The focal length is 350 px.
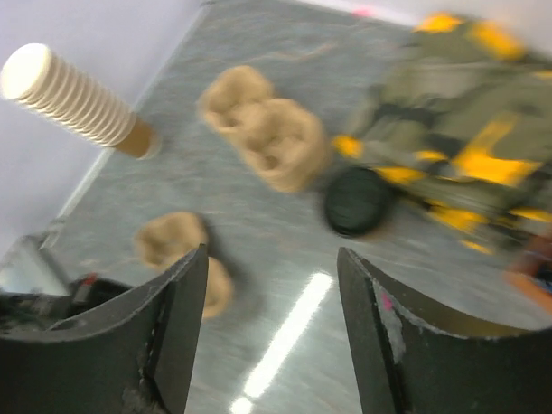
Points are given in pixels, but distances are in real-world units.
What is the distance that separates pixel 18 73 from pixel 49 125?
0.238 metres

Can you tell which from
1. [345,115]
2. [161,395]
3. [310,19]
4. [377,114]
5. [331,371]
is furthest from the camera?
[310,19]

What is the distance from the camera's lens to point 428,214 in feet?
1.479

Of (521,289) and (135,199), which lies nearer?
(521,289)

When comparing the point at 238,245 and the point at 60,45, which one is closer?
the point at 238,245

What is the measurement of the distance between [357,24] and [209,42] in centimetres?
31.8

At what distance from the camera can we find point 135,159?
727 mm

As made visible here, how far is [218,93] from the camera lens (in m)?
0.553

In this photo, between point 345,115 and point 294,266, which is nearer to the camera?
point 294,266

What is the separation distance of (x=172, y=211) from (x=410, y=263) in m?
0.415

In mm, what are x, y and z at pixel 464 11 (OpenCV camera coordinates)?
(268, -278, 497)

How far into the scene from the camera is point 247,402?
484mm

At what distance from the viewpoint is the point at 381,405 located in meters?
0.089

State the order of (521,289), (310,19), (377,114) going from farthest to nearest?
(310,19) → (377,114) → (521,289)

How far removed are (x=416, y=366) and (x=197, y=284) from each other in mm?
82

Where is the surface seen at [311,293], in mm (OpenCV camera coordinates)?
(49, 121, 495)

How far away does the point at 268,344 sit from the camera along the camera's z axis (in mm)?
496

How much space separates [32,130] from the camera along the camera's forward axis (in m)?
0.708

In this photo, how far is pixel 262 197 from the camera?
57.4 centimetres

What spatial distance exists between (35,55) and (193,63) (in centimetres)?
30.8

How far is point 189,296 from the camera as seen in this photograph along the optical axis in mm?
115

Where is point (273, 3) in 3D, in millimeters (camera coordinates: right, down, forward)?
(-5, -409, 704)

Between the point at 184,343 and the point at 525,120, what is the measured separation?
464 millimetres
